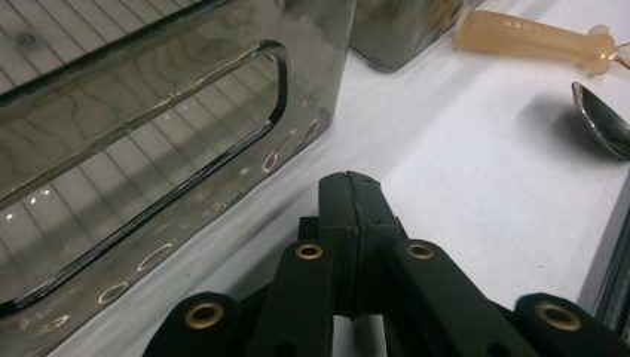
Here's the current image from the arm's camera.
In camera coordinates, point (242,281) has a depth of 11cm.
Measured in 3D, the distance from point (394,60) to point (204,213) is 11cm.
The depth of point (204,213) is 11cm.
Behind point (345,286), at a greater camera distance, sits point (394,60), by 7cm.
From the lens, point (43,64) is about 14cm away.
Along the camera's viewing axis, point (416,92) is 16cm out.
